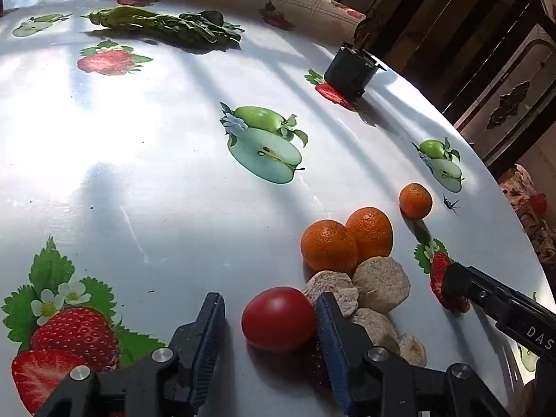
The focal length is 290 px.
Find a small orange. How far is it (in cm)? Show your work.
Position in the image: (326, 244)
Edges: (300, 246), (356, 246)
Size in pixels = 356 − 300 = 56 px
True size ≈ 3.0 cm
Distance from the camera = focal length × true size ÷ size in pixels = 290 × 3.0 ÷ 56 = 15.5 cm
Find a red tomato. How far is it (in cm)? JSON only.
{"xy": [277, 321], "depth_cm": 11.0}
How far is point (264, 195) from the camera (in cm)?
18.0
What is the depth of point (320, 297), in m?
0.119
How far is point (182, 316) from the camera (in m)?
0.119
